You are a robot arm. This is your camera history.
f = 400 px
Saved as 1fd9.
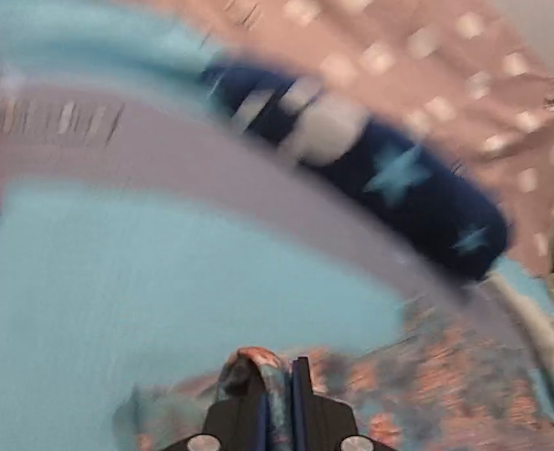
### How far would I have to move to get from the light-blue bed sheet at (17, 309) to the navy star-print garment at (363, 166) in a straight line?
313 mm.

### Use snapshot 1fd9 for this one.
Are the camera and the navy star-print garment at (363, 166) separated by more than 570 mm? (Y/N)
N.

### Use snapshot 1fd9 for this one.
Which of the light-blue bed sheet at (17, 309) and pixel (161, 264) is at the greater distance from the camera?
Pixel (161, 264).

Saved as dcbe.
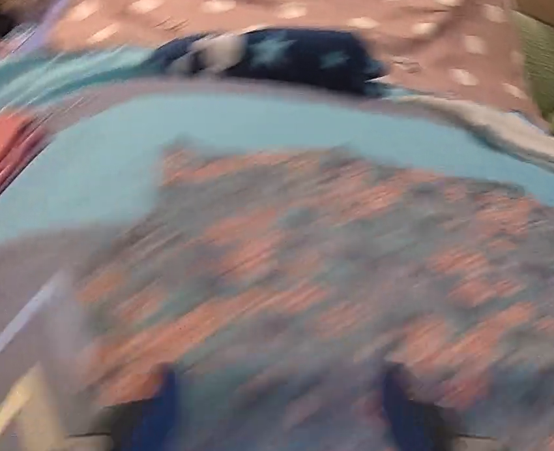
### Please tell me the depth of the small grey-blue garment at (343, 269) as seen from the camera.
203 mm.

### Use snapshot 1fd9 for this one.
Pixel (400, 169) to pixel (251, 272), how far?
208 mm.

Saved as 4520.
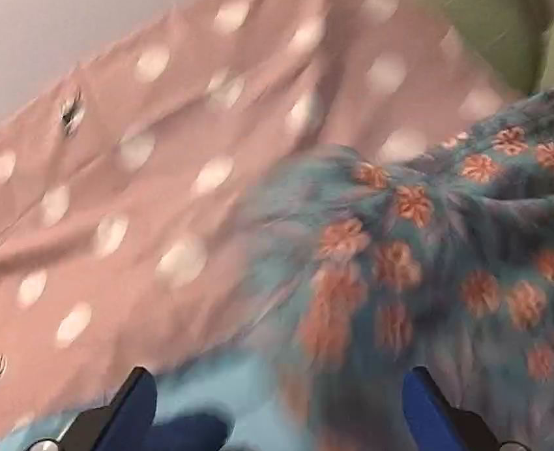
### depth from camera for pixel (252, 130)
714 mm.

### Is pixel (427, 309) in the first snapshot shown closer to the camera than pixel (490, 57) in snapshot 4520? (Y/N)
Y.

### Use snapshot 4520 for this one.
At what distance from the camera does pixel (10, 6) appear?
709 mm.

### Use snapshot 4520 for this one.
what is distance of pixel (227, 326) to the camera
495 mm.

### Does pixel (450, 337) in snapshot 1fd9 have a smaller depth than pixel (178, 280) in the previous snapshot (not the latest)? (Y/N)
N.

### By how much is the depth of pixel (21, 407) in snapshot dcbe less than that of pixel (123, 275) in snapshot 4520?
467 mm.

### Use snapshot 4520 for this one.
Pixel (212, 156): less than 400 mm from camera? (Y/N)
N.

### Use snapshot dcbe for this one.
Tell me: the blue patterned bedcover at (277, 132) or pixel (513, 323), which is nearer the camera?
Pixel (513, 323).

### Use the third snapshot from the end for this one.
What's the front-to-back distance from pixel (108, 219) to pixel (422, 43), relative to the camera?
677 mm.

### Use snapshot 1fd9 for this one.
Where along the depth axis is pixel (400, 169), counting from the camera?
368 mm.

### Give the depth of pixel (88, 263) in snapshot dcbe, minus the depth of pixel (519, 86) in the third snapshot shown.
-605 mm.

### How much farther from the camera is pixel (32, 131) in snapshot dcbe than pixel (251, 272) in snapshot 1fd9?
182 mm.

